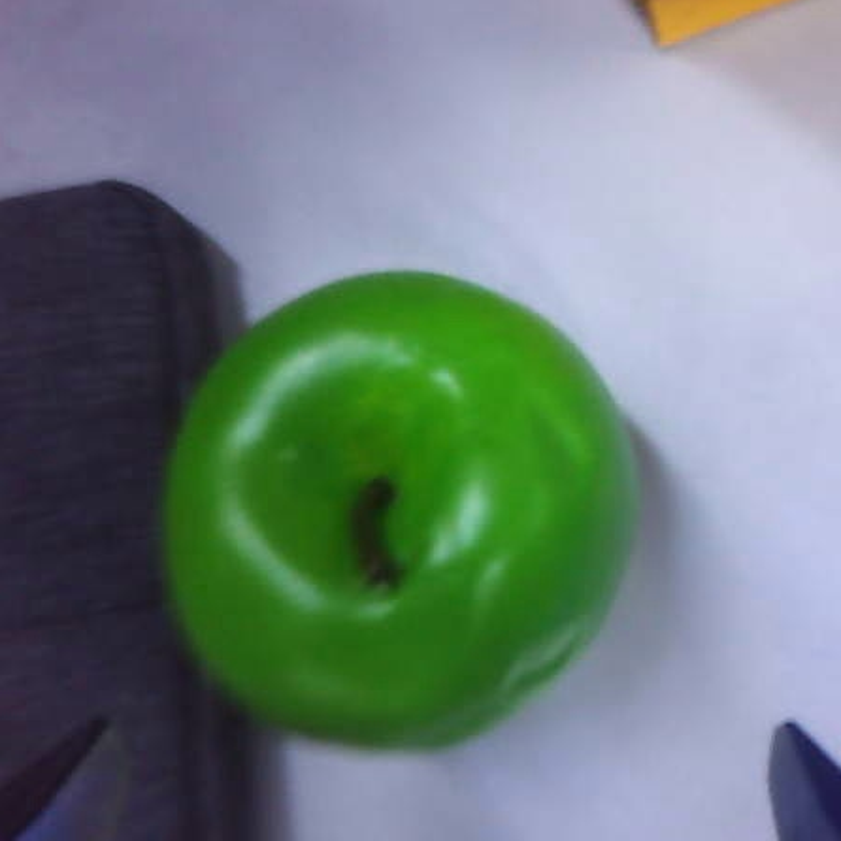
What is the projected distance from the fingertips to the apple at (402, 500) along the approach direction?
=> 0.036 m
Exercise: find the lateral displacement from the fingertips to the apple at (402, 500).
=> 0.009 m left
